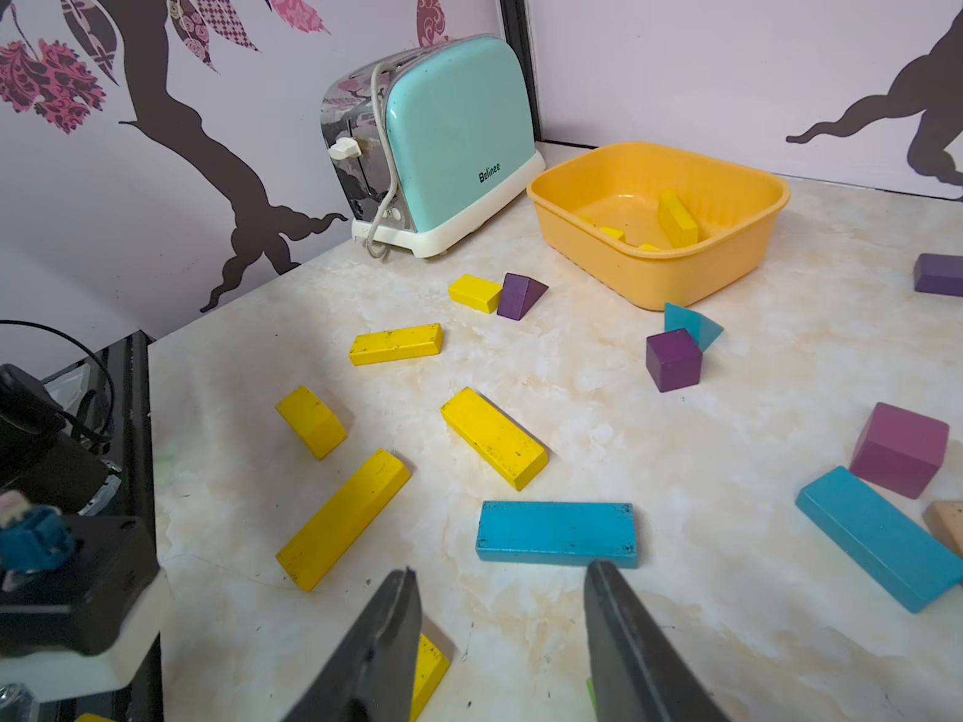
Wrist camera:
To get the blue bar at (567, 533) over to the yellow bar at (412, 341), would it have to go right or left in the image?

left

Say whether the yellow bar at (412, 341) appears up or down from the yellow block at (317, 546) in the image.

up

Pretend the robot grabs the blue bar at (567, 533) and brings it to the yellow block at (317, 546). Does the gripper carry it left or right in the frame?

left

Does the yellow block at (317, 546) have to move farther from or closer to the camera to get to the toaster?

farther

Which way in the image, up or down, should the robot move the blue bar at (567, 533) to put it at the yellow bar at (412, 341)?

up

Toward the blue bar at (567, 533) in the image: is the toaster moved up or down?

down

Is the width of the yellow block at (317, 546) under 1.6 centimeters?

nope

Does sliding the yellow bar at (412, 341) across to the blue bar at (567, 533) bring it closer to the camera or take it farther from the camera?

closer

